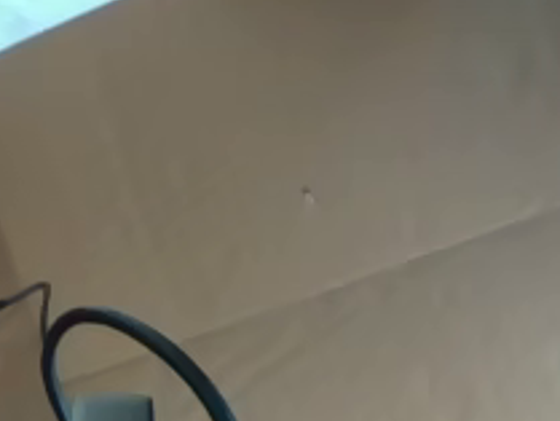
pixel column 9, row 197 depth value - 41 inches
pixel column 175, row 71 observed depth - 41 inches
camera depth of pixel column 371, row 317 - 41 inches
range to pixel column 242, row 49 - 41 inches
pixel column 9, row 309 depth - 38 inches
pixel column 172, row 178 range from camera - 41 inches
